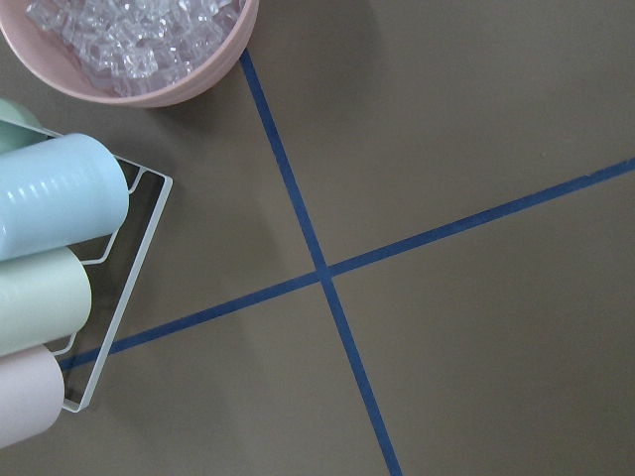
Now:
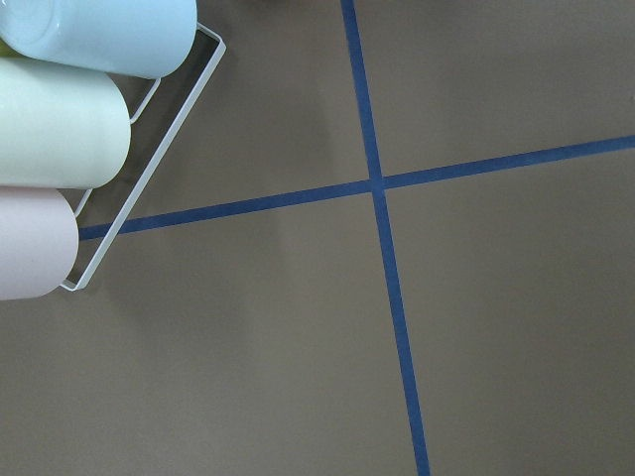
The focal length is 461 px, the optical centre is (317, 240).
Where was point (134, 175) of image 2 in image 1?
[113, 302]
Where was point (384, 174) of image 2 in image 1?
[328, 263]
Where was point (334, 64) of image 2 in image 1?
[268, 176]
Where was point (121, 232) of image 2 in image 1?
[111, 353]
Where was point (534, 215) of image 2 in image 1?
[471, 277]
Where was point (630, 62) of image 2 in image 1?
[532, 123]
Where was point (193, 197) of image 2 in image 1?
[167, 313]
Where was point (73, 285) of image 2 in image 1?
[77, 406]
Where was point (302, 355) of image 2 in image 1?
[284, 439]
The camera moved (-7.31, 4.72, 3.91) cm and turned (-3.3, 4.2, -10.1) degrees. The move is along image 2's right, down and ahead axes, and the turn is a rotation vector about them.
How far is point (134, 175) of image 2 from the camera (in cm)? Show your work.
In image 1: (113, 302)
Lens distortion: small
With the camera's turn undone = (113, 302) rotated by (3.3, -4.2, 10.1) degrees = (66, 236)
Shift in x = 66 − 134 = -68 px
Pixels from centre = 66 − 317 = -251 px
Depth = (focal length × move right − pixels from centre × move ahead) / shift = (461 × (-7.31) − (-251) × 3.91) / (-68) = (-3369.91 − (-981.41)) / (-68) = -2388.5 / (-68) = 35.1 cm
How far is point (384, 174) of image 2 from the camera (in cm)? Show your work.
In image 1: (328, 263)
Lens distortion: small
With the camera's turn undone = (328, 263) rotated by (3.3, -4.2, 10.1) degrees = (292, 235)
Shift in x = 292 − 384 = -92 px
Pixels from centre = 292 − 317 = -25 px
Depth = (focal length × move right − pixels from centre × move ahead) / shift = (461 × (-7.31) − (-25) × 3.91) / (-92) = (-3369.91 − (-97.75)) / (-92) = -3272.16 / (-92) = 35.6 cm
